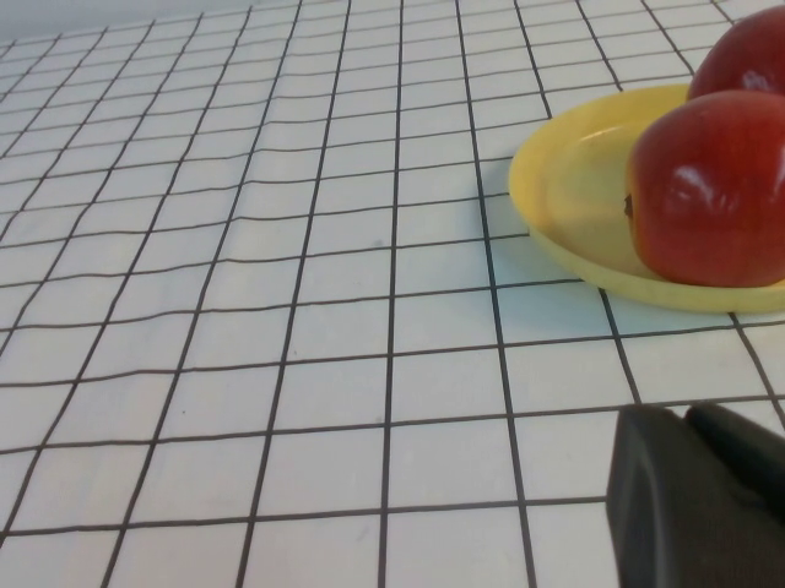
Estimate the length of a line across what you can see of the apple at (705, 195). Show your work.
Actual span ≈ 7.5 cm
Opposite edges: (705, 93), (705, 286)
Span in the image = 286 - 93 = 193 px
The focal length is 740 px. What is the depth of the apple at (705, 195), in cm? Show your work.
Distance from the camera = focal length × actual span / span in the image = 740 × 7.5 / 193 = 28.8 cm
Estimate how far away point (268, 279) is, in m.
0.378
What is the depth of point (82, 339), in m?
0.363
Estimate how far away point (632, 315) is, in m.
0.315
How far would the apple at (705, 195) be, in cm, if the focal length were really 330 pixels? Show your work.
Distance from the camera = focal length × actual span / span in the image = 330 × 7.5 / 193 = 12.8 cm
